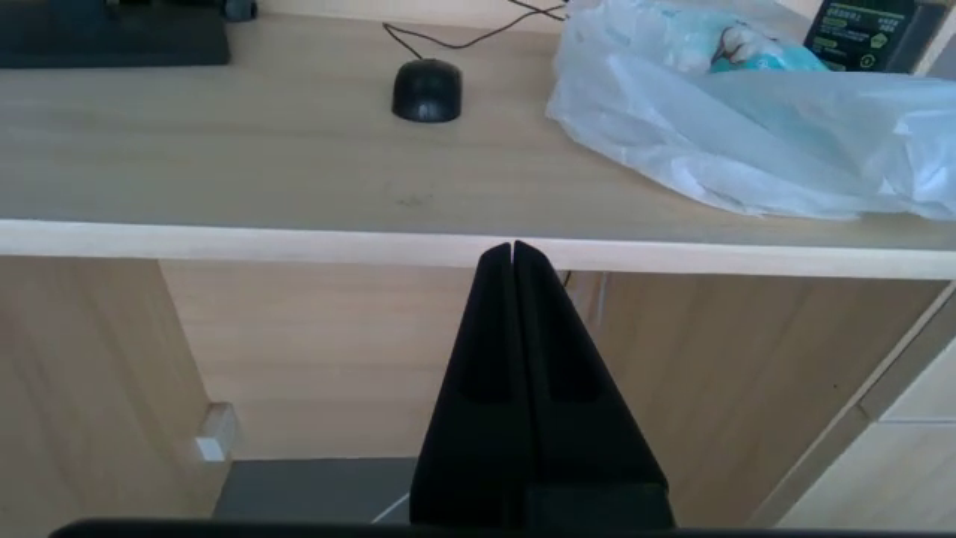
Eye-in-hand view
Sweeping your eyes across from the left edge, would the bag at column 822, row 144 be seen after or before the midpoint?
After
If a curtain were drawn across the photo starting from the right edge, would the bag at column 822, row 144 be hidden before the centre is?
Yes
